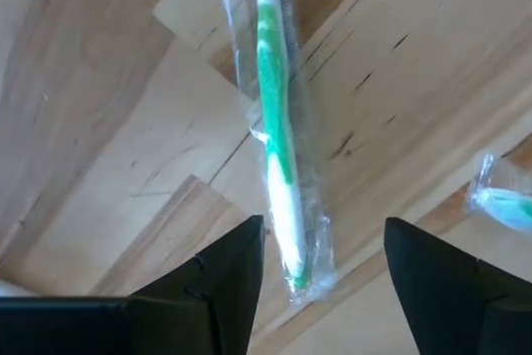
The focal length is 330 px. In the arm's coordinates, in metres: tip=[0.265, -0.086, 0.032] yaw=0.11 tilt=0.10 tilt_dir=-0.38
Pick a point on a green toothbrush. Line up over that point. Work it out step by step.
Green toothbrush: pixel (523, 213)
Spot straight below the gripper: (310, 194)
Gap right in the picture: about 0.089 m
Gap up in the picture: about -0.007 m
Picture right, in the arm's axes = (cos(yaw), sin(yaw)) = (cos(0.11), sin(0.11)) = (0.994, 0.110)
Picture up, in the arm's axes = (-sin(yaw), cos(yaw)) = (-0.110, 0.994)
Move = gap right * picture right + gap up * picture up = 0.089 * (0.994, 0.110) + (-0.007) * (-0.110, 0.994) = (0.089, 0.003) m
Goal = tip + move = (0.265, -0.086) + (0.089, 0.003) = (0.354, -0.083) m
Length of the move = sqrt(0.089^2 + 0.003^2) = 0.089 m
Lined up before moving (within 0.02 m)? 0.089 >= 0.02, so no
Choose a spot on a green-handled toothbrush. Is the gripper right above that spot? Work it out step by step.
Green-handled toothbrush: pixel (272, 40)
Spot straight below the gripper: (310, 194)
Gap right in the picture: about -0.014 m
Gap up in the picture: about 0.061 m
Picture right, in the arm's axes = (cos(yaw), sin(yaw)) = (cos(0.11), sin(0.11)) = (0.994, 0.110)
Picture up, in the arm's axes = (-sin(yaw), cos(yaw)) = (-0.110, 0.994)
Move = gap right * picture right + gap up * picture up = -0.014 * (0.994, 0.110) + 0.061 * (-0.110, 0.994) = (-0.021, 0.059) m
Goal = tip + move = (0.265, -0.086) + (-0.021, 0.059) = (0.244, -0.027) m
Length of the move = sqrt((-0.021)^2 + 0.059^2) = 0.063 m
Lined up (within 0.02 m)? 0.063 >= 0.02, so no
